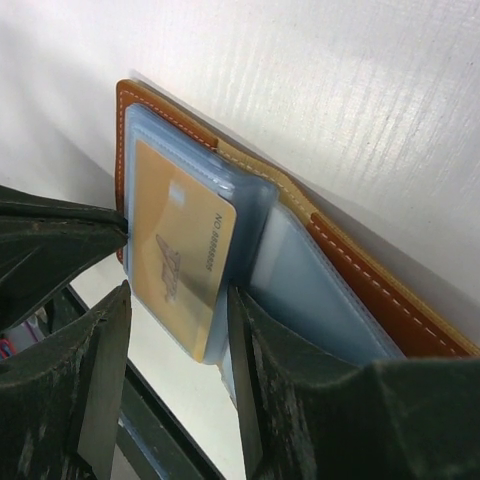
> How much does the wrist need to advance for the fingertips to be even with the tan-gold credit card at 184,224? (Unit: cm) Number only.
1.5
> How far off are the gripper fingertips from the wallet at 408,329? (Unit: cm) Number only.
7.9
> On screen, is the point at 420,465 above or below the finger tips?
below
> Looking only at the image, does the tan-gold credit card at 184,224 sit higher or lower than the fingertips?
higher
